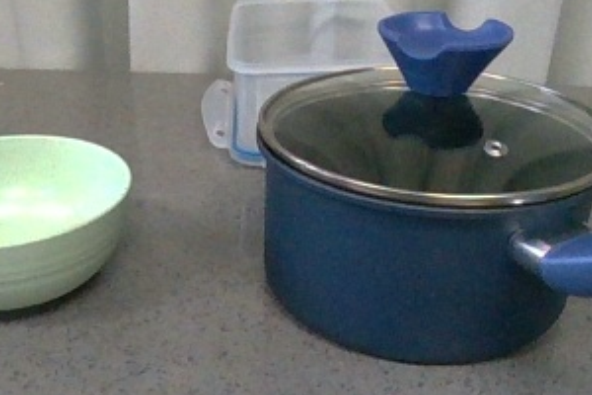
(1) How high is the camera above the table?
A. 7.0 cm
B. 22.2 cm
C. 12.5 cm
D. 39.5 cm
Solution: B. 22.2 cm
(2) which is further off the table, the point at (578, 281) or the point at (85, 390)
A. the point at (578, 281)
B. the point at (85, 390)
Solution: A. the point at (578, 281)
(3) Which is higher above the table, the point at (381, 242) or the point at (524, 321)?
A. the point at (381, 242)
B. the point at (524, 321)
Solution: A. the point at (381, 242)
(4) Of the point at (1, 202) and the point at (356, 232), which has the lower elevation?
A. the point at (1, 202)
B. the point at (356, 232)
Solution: A. the point at (1, 202)
